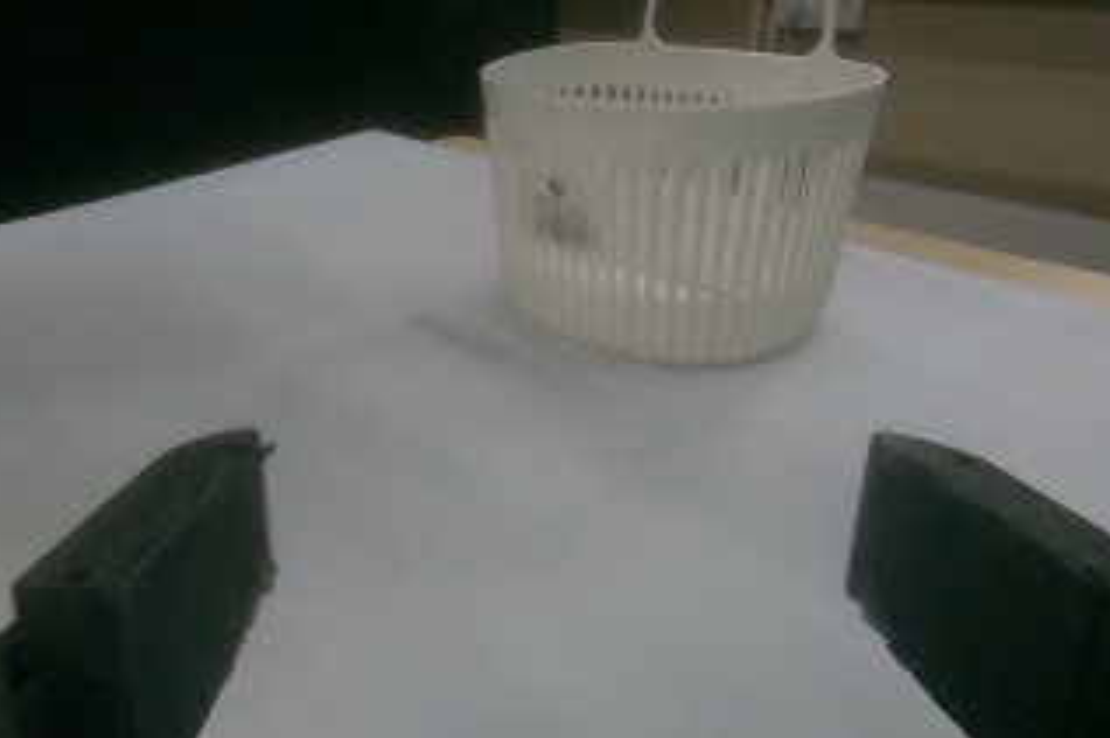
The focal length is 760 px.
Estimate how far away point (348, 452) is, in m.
0.27
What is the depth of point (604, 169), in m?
0.27
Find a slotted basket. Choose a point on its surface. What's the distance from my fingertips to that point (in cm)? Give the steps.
Where the fingertips would meet: at (548, 478), depth: about 11.2 cm
Slotted basket: at (677, 194), depth: about 26.6 cm
Ahead = object depth - fingertip depth = 26.6 - 11.2 = 15.4 cm
Right of the fingertips: about 5.8 cm
Down from the fingertips: about -8.8 cm
Distance = sqrt(ahead^2 + right^2 + down^2) = sqrt(15.4^2 + 5.8^2 + (-8.8)^2) = 18.7 cm
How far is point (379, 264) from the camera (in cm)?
40.7
